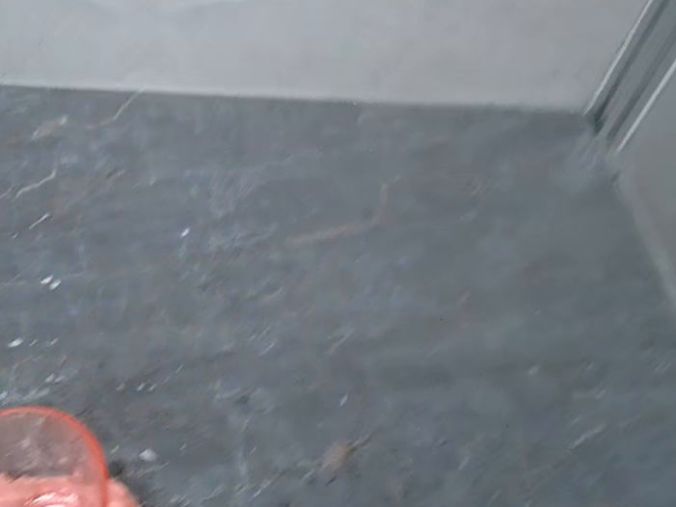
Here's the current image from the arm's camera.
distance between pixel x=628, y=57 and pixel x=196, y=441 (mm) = 521
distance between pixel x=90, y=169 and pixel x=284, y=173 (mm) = 162
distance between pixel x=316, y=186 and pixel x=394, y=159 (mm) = 79
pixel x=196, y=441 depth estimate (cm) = 39.5
